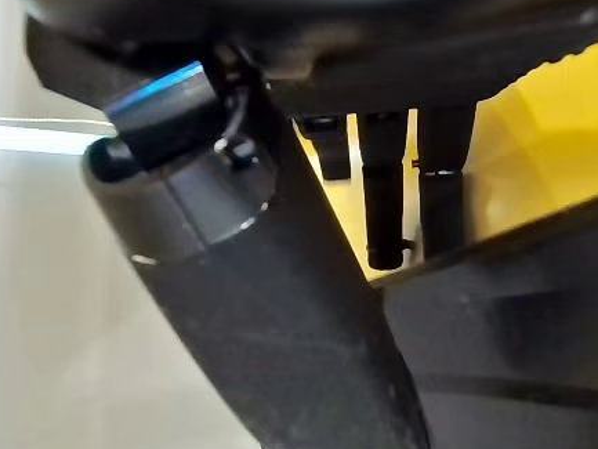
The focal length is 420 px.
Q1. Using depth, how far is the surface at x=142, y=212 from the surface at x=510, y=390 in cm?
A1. 9.0 cm

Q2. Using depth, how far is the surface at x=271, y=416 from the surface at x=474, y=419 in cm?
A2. 6.5 cm

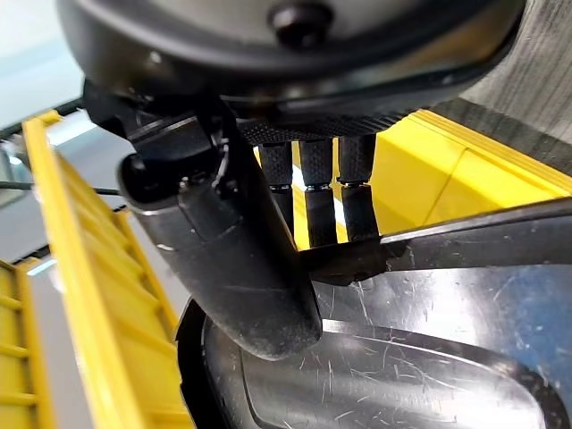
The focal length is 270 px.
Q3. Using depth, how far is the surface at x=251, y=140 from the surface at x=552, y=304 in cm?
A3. 10.3 cm

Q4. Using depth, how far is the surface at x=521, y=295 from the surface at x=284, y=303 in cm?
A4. 7.4 cm

